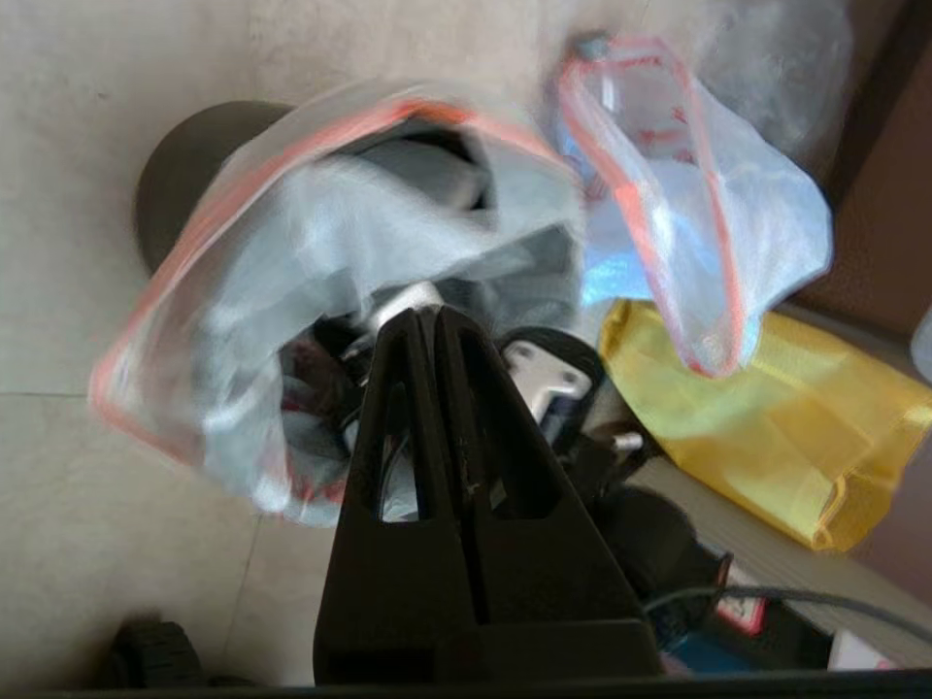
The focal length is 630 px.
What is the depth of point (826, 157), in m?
0.788
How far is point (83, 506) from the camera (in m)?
0.601
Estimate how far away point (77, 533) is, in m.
0.609
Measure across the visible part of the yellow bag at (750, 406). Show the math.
True size ≈ 23.8 cm
Endpoints: (708, 485), (796, 321)
Size in pixels = sqrt((796 - 708)^2 + (485 - 321)^2) = 186 px
